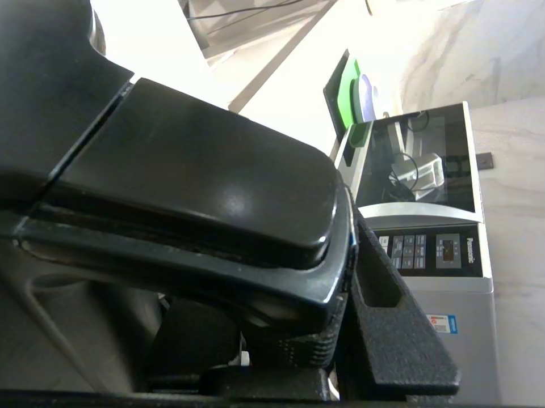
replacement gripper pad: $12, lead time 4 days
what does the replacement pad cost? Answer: The replacement gripper pad costs $12.
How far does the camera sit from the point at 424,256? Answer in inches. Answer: Roughly 20.8 inches
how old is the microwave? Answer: I can't tell its age from the photo.
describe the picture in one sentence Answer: A black gripper fills much of the left side, with a silver and black microwave lying sideways in the view on the right, near pale surfaces and something bright green.
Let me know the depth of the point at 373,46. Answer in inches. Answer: Roughly 52.6 inches
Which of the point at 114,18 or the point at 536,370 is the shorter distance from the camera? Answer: The point at 114,18
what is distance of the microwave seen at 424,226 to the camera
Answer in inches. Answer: Roughly 22.2 inches
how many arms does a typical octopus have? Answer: A typical octopus has eight arms.
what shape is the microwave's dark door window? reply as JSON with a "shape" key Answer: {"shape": "rectangle"}
